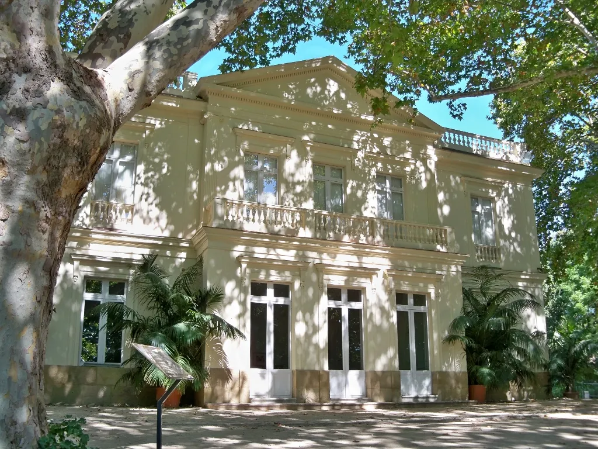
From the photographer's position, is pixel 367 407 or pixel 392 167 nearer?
pixel 367 407

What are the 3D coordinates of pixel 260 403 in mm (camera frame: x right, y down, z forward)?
(-867, 3985, 13516)

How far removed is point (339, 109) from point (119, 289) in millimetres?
7855

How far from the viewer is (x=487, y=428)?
9.09 meters

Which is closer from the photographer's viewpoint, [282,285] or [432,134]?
[282,285]

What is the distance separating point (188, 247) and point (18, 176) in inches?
437

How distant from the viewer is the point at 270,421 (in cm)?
1036

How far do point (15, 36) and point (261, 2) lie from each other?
7.83 ft

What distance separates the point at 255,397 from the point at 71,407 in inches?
154

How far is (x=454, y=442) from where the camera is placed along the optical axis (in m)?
7.51

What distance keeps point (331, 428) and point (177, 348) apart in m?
4.92

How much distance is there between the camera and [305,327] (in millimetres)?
14602

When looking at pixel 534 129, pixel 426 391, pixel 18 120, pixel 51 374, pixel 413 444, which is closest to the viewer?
pixel 18 120

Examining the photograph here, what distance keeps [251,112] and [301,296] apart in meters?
5.13

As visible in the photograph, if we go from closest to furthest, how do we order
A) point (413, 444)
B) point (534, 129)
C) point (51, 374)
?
1. point (413, 444)
2. point (51, 374)
3. point (534, 129)

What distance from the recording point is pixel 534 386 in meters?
18.5

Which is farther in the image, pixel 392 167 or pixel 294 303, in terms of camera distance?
pixel 392 167

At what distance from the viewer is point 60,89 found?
14.7 ft

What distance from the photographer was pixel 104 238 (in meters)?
14.4

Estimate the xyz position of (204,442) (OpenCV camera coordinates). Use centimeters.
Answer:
(-114, 264, 732)

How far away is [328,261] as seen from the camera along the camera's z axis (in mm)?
15188

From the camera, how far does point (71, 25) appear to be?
14.3m

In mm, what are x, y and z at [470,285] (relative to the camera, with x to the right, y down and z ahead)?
(5223, 1842, 18438)
